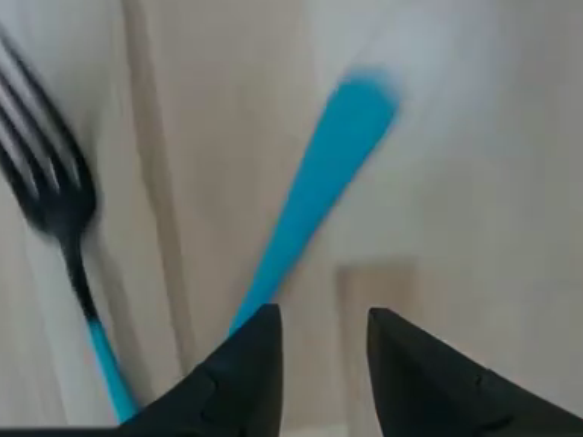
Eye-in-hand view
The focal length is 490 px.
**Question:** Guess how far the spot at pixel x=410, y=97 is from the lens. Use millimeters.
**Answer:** about 138 millimetres

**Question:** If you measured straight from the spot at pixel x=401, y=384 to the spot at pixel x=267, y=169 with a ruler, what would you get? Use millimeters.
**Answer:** about 76 millimetres

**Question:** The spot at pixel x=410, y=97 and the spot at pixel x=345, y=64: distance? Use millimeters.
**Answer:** about 20 millimetres

